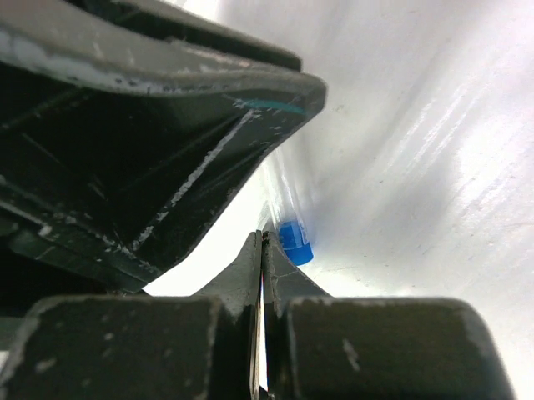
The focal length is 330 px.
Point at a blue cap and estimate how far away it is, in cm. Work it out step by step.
Location: (292, 233)
Opposite edges: (286, 222), (304, 263)
Size in the image = √((304 - 286)² + (263 - 222)²) = 45 px
Actual size ≈ 1.9 cm
Distance from the camera = focal length · actual size / size in the image = 330 · 1.9 / 45 = 13.9 cm
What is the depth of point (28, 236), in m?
0.05
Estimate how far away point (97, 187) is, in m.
0.07
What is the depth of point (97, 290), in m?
0.08
